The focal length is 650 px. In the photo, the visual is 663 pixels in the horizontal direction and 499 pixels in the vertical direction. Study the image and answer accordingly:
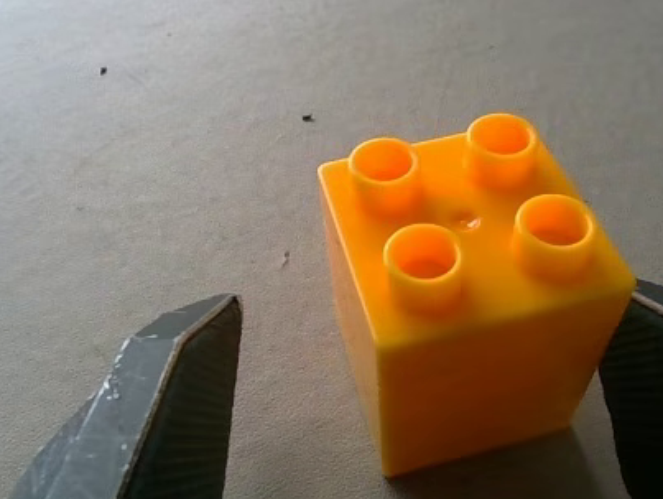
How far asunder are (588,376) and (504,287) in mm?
24

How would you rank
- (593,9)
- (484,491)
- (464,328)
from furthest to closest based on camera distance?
(593,9), (484,491), (464,328)

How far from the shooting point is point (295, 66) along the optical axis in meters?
0.178

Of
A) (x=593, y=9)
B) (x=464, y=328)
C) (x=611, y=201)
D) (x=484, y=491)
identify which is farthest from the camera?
(x=593, y=9)

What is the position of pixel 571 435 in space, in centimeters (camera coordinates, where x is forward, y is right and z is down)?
(9.9, 3.8, 2.9)

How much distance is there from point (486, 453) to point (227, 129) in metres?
0.101

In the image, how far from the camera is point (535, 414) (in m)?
0.090

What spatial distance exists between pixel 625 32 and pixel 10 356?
16.5 cm

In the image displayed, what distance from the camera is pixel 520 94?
158mm

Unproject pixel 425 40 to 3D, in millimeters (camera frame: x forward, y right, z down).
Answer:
(178, 26, -57)

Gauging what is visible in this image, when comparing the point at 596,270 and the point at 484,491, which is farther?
the point at 484,491

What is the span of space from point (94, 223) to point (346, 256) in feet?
0.271

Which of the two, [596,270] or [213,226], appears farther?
[213,226]

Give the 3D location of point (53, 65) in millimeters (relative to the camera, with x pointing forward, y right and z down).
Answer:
(195, -81, -54)

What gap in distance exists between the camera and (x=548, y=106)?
0.153 m

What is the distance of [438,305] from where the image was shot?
0.071 meters

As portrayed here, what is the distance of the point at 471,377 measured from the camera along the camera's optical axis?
0.259 feet

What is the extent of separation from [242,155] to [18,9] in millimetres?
121

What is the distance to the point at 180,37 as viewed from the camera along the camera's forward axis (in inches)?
7.71

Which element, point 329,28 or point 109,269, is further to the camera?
point 329,28

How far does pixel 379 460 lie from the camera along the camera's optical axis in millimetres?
100

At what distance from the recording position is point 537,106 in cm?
15.4

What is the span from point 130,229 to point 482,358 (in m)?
0.092
